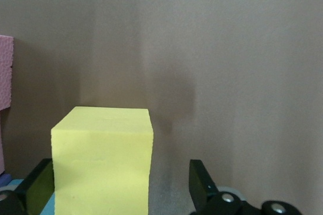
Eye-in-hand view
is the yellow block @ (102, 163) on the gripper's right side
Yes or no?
No

